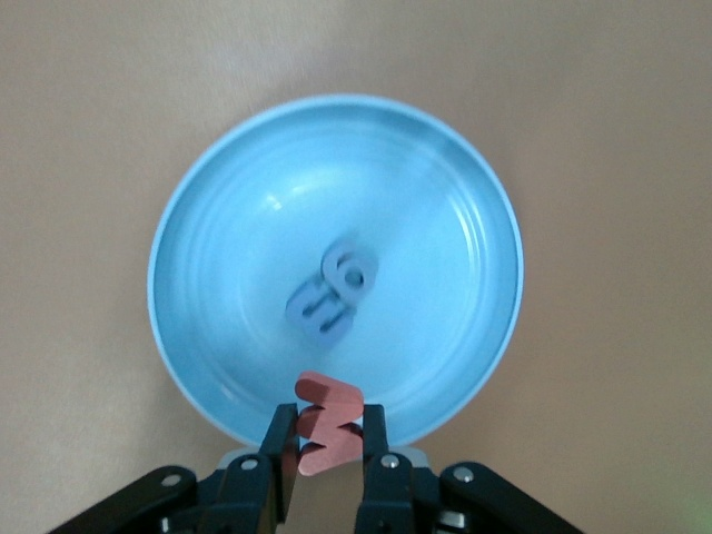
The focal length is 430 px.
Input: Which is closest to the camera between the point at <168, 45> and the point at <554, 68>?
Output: the point at <168, 45>
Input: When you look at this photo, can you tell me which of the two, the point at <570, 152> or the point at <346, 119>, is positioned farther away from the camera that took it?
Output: the point at <570, 152>
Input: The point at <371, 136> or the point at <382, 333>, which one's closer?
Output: the point at <371, 136>
